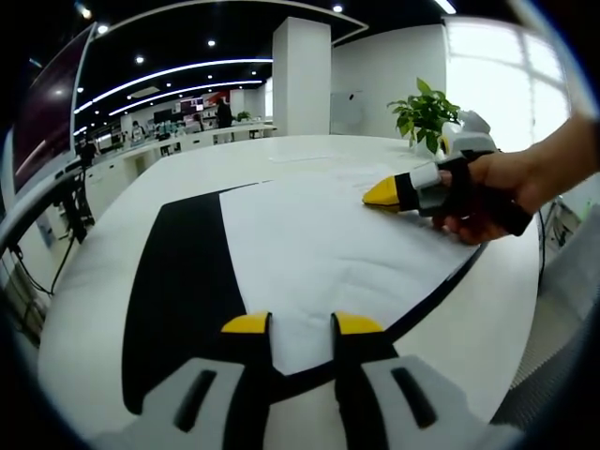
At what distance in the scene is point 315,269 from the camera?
0.524ft

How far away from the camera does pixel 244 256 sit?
0.176 m

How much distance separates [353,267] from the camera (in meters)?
0.158

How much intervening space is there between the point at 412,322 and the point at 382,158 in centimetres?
55.7

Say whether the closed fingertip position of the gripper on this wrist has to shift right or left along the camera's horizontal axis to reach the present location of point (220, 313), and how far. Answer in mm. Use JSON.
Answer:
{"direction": "left", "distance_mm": 62}

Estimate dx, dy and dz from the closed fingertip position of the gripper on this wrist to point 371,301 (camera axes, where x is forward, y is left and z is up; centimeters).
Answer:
(1.2, -4.6, 0.4)

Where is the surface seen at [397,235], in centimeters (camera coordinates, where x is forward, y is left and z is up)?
(19.0, -10.0, -1.1)

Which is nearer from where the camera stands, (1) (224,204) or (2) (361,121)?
(1) (224,204)

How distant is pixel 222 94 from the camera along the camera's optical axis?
17.263 ft

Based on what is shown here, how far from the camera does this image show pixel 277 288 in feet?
0.472

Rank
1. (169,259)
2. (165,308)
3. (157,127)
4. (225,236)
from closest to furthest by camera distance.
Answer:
(165,308)
(169,259)
(225,236)
(157,127)

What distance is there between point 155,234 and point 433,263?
1.050 feet

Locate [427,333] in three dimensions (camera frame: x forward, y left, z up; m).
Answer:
(0.104, -0.089, -0.077)

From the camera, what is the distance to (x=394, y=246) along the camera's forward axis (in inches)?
6.95

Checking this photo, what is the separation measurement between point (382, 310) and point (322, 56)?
3.323m

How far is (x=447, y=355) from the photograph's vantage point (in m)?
0.084

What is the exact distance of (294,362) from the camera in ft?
0.309

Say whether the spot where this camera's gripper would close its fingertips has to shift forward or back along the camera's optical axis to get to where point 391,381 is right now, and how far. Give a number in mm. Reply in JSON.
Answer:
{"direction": "back", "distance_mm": 73}

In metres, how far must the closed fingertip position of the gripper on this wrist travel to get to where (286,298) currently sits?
0.025

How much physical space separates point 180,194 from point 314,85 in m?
2.927

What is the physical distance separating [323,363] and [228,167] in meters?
0.484

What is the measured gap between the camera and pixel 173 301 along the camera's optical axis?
0.127 metres

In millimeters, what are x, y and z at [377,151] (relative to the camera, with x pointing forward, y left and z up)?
(699, -294, 289)

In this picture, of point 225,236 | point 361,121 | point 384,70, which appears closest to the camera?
point 225,236

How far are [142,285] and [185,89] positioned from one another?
7.140 m

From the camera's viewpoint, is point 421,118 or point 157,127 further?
point 157,127

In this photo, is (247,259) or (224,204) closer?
(247,259)
